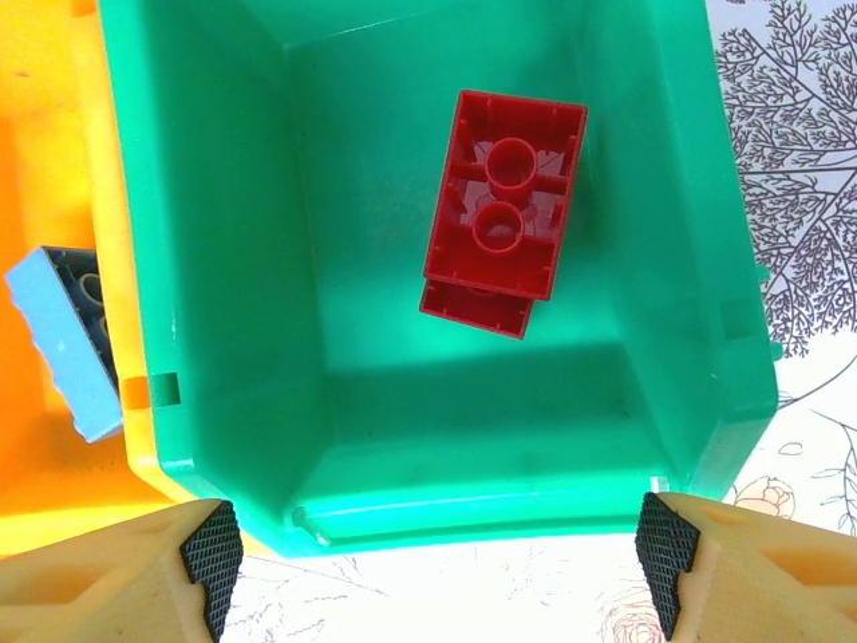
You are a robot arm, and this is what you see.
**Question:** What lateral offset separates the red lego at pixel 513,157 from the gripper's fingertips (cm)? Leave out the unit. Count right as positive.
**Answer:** +2.0

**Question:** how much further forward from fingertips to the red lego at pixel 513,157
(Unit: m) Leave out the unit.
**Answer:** 0.069

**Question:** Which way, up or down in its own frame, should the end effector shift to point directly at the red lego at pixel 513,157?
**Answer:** up

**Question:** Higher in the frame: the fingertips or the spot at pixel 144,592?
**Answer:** the fingertips

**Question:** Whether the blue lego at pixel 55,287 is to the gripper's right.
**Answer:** no

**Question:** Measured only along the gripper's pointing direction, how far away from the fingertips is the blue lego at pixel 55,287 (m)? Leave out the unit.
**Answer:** 0.088

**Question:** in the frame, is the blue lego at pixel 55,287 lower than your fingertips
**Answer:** no

